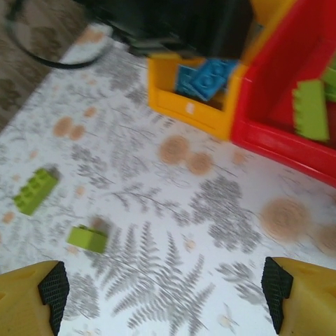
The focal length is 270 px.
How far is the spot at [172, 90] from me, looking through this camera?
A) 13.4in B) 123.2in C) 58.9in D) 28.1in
A
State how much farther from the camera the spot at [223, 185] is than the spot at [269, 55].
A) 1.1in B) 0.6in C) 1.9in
C
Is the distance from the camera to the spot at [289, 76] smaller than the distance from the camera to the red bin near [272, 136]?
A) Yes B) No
B
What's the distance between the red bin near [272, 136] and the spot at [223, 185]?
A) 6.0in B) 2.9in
B
